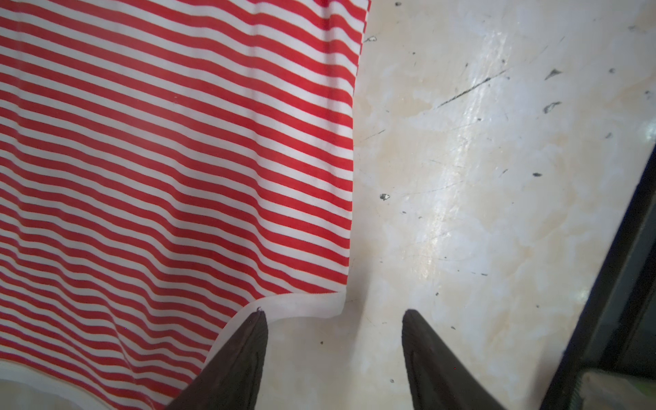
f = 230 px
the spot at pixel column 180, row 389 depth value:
155 millimeters.
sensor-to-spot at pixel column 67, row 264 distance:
151 millimeters.
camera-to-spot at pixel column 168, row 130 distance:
132 millimeters.
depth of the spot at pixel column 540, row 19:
107 millimeters.
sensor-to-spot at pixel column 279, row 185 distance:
129 millimeters.
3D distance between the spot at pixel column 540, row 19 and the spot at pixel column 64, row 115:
261 millimeters.
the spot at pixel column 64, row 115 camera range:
137 millimeters.
